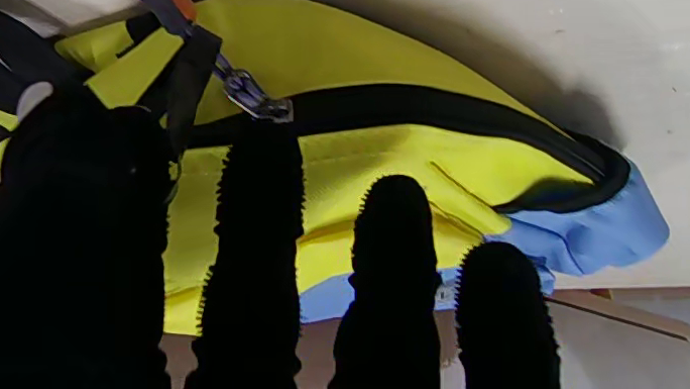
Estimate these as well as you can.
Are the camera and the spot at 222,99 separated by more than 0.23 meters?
Nope
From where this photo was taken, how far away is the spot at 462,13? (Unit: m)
0.224 meters, roughly.
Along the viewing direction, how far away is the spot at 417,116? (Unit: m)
I'd estimate 0.189 meters.
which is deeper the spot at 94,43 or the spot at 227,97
The spot at 94,43, it's more distant.
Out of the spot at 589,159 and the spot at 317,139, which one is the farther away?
The spot at 589,159.
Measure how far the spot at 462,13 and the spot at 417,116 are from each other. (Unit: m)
I'd say 0.061 meters.
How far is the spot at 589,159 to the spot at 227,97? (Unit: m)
Around 0.162 meters, point to point.
